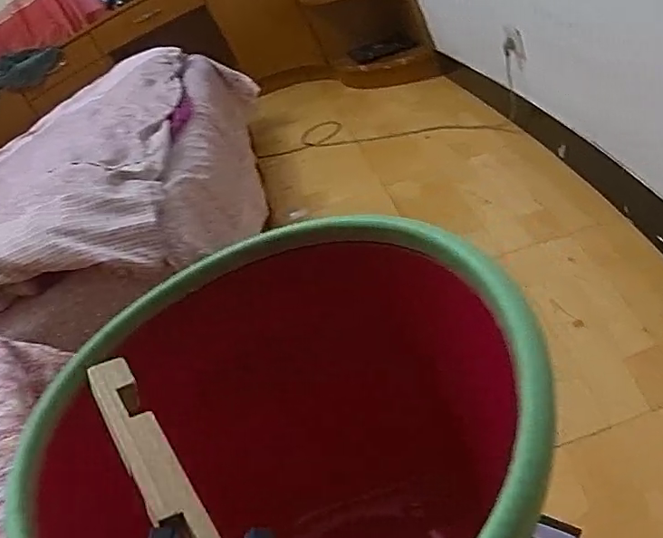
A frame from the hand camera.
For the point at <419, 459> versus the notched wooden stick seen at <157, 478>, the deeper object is the point at <419, 459>.
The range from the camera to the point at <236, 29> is 2.70 meters.
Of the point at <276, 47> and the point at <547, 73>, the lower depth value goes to the point at <547, 73>.
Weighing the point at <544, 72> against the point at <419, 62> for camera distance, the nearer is the point at <544, 72>.
